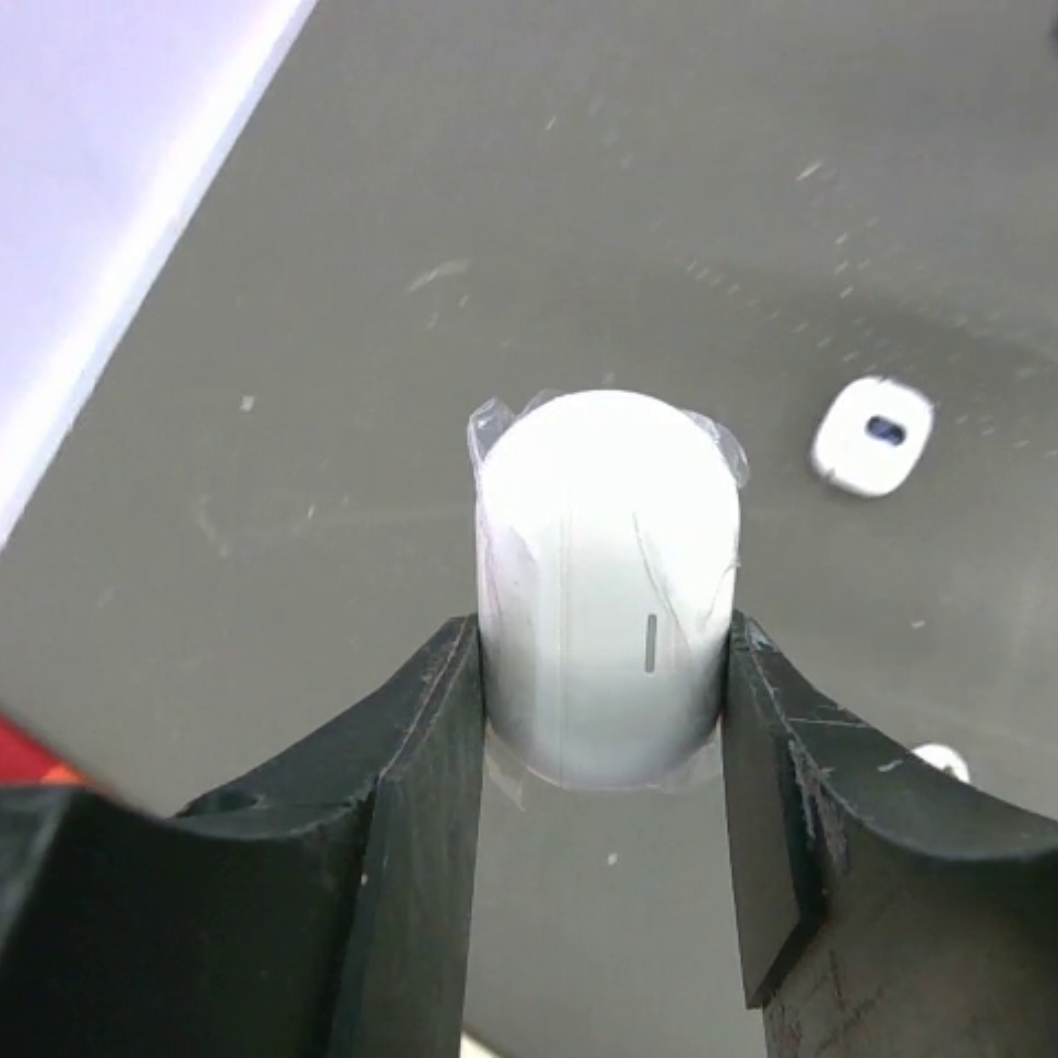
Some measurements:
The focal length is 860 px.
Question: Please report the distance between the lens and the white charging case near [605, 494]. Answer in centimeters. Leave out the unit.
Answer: 11.8

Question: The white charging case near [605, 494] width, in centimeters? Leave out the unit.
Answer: 3.8

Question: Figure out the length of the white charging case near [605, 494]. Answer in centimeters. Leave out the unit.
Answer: 6.1

